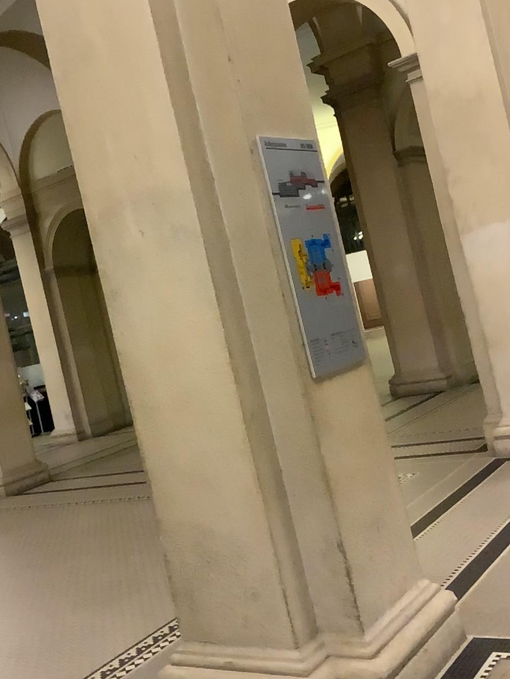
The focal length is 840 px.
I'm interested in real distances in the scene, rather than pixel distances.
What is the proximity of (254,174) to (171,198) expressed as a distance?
1.03 ft

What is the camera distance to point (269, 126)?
3.14 meters

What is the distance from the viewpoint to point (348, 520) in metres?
3.04

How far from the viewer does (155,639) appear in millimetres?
4089

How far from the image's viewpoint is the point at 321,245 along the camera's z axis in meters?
3.22

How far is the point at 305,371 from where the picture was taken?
121 inches

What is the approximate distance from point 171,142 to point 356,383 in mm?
1126

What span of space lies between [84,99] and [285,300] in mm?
1085

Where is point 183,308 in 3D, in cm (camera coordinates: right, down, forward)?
(-26, -11, 302)

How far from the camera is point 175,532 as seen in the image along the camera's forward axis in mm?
3219

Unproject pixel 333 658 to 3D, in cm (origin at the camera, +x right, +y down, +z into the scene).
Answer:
(27, 111, 300)

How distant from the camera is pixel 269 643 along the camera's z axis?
3054mm

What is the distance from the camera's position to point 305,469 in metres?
3.01

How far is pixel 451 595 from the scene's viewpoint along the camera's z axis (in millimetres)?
3750

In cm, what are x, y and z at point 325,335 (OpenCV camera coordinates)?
(26, -1, 316)
